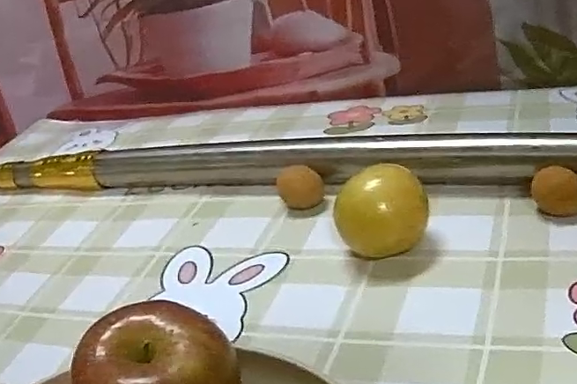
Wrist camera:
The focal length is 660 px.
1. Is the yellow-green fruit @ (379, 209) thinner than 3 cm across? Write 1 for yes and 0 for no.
0
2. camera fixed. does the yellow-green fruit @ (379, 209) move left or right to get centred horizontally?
Left.
